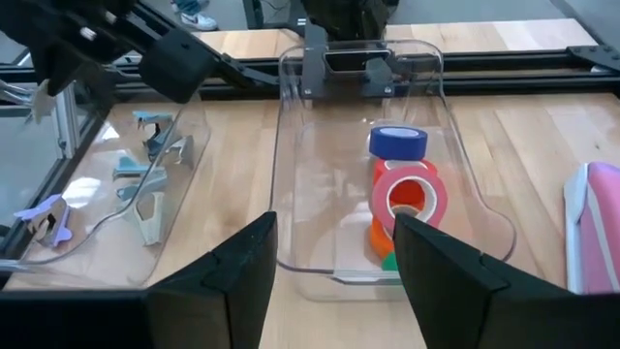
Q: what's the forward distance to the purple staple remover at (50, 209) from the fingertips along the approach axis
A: About 19.2cm, forward only.
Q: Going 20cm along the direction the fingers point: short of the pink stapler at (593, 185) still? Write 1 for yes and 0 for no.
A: 0
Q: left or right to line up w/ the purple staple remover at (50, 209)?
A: Left.
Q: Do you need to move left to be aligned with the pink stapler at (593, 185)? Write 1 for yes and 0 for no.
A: 0
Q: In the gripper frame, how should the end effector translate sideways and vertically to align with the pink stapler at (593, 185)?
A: To center the pink stapler at (593, 185) on the tool axis, the gripper moves 25.3cm to the right and 5.6cm down.
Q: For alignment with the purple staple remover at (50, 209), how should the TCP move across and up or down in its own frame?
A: It's 27.8cm to the left and 9.3cm down in the gripper's frame.
